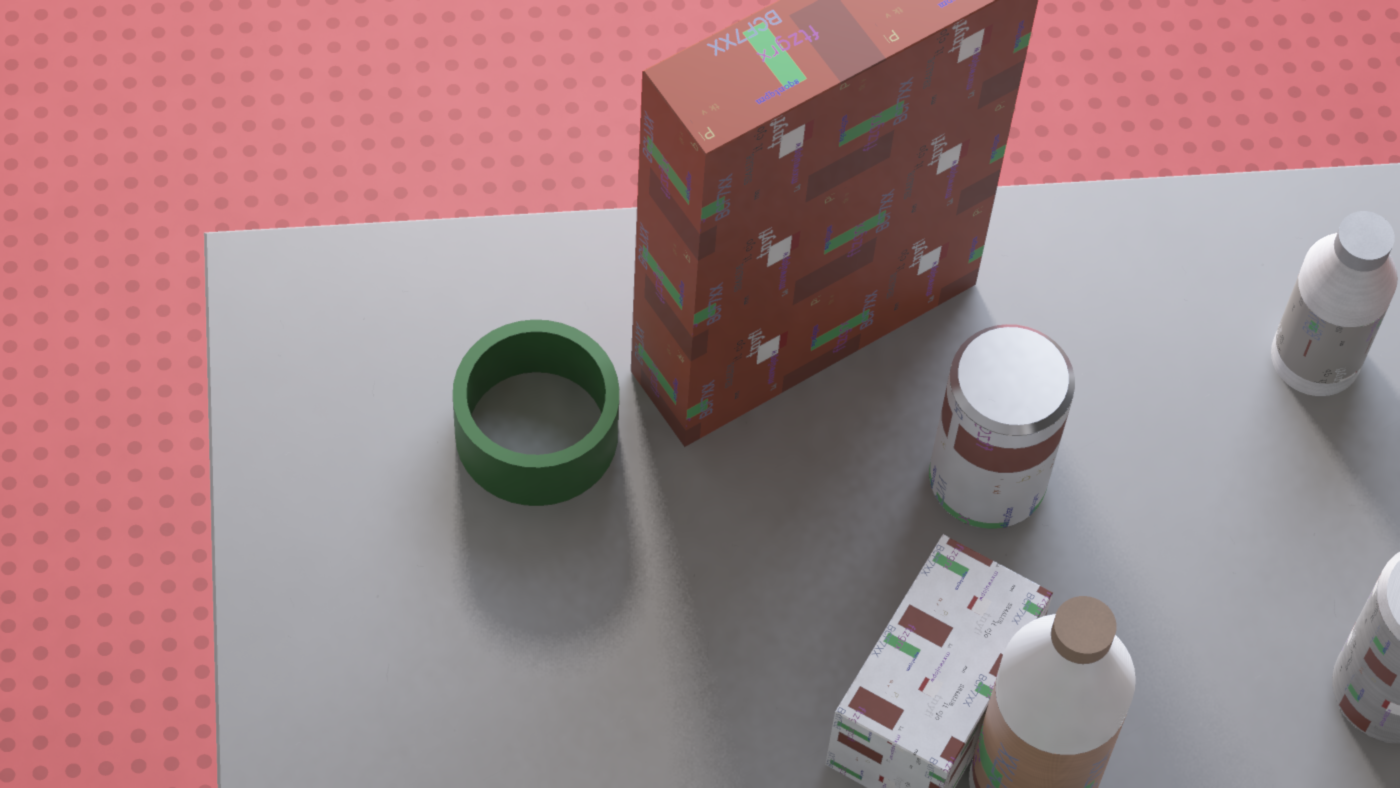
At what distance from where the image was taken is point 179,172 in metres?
2.69

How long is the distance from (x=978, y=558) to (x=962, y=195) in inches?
7.85

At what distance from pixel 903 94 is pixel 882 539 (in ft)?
0.95

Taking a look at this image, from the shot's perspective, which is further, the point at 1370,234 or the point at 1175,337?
the point at 1175,337

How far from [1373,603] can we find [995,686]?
20.6 cm

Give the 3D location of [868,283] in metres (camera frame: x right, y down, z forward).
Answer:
(0.092, -0.060, 1.843)

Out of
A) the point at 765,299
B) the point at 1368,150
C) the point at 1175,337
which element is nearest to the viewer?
the point at 765,299

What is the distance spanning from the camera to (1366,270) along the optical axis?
1.80 meters

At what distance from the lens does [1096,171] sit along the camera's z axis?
272.5 cm

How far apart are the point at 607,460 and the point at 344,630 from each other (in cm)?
17.2

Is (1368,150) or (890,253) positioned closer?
(890,253)

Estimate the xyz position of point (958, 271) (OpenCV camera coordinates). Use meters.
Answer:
(0.146, -0.069, 1.903)

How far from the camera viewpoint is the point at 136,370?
8.560ft

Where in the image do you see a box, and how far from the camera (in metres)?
[812,190], 1.706 metres

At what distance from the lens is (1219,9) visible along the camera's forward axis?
2.80m

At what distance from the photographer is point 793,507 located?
1.86 meters

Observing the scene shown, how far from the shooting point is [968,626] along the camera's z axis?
175.4 centimetres

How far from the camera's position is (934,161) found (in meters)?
1.76
